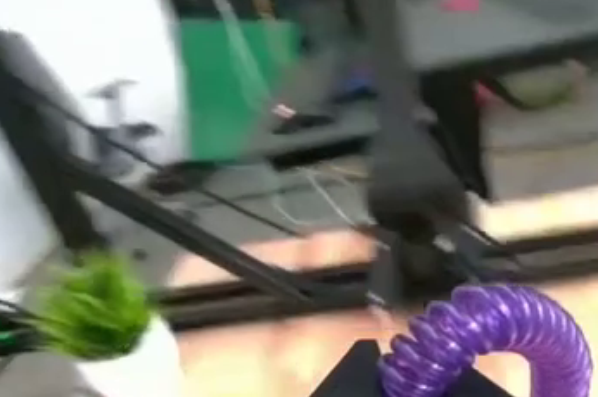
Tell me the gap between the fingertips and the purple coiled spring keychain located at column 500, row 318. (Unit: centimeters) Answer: 3.0
